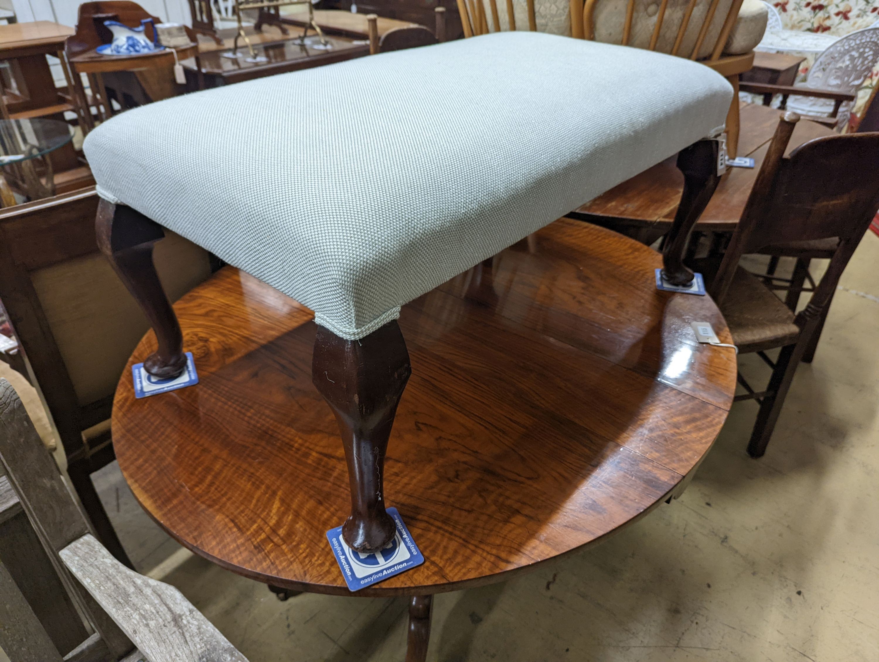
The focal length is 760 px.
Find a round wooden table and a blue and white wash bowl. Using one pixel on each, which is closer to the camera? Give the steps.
Round wooden table: at (665, 185), depth ≈ 196.6 cm
Blue and white wash bowl: at (128, 40), depth ≈ 313.0 cm
Comparison: 196.6 < 313.0
Answer: round wooden table
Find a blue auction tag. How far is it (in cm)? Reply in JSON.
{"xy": [377, 560], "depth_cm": 97.8}
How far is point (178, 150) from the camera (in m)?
0.92
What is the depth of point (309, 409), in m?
1.22
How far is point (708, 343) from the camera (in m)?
1.38
